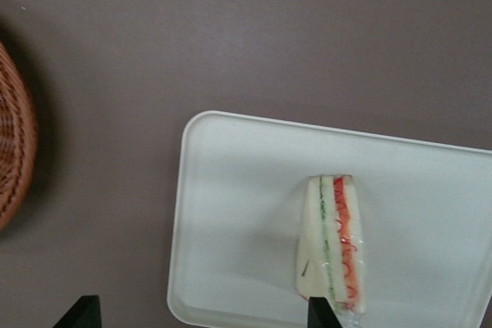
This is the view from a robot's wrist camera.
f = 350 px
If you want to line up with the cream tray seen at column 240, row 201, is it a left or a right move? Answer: Right.
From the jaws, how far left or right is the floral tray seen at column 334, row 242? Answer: I don't see any floral tray in this image.
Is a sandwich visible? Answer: Yes
